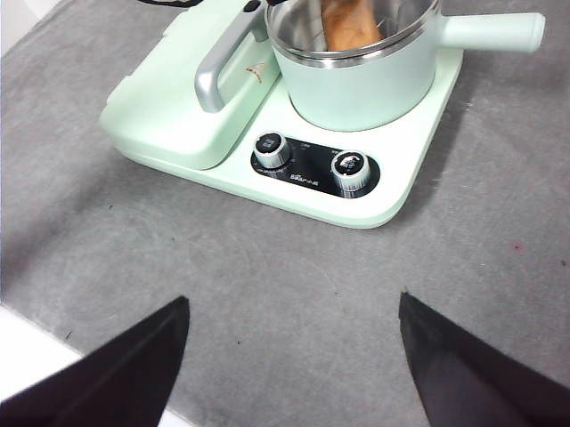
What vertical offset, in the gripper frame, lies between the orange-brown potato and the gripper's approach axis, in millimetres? The orange-brown potato is 100 mm up.
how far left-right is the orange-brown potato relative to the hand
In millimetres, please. My estimate is 53 mm right.
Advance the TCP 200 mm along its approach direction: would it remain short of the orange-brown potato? Yes.
